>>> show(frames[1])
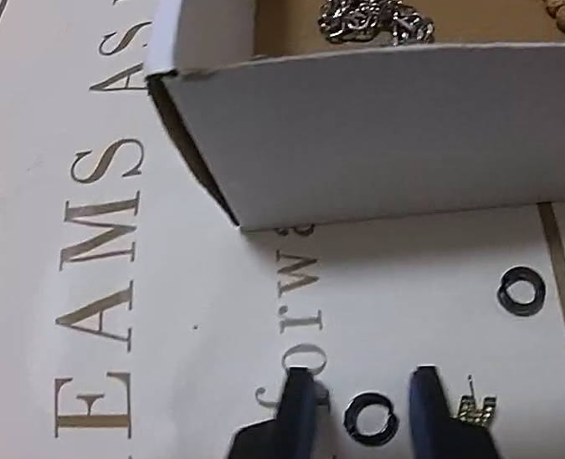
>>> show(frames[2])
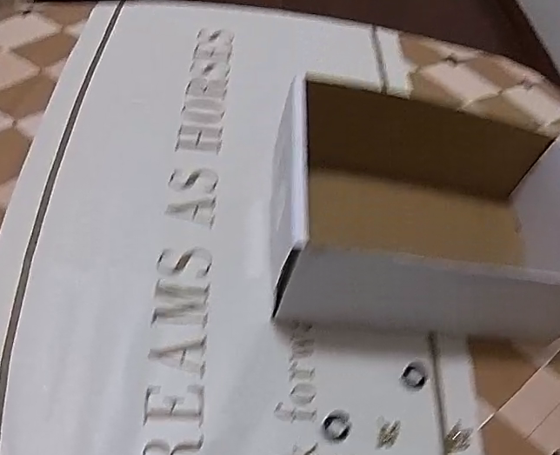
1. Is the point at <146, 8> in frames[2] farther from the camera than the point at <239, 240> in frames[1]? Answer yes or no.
Yes
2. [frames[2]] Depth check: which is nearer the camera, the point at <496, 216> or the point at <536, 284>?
point at <536, 284>
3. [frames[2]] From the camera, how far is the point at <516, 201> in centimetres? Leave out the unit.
34.7
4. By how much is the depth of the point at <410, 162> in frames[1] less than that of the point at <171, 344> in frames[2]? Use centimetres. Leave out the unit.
13.9
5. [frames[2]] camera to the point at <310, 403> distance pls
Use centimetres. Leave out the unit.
25.0
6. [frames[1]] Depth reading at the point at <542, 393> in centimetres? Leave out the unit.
11.7
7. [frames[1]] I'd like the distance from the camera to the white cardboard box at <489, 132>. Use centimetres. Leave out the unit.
10.4
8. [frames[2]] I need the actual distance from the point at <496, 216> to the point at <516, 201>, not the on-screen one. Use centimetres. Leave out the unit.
1.9
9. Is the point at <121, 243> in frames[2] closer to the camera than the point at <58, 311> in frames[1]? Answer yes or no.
No
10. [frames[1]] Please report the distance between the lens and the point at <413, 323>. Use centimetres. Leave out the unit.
13.1
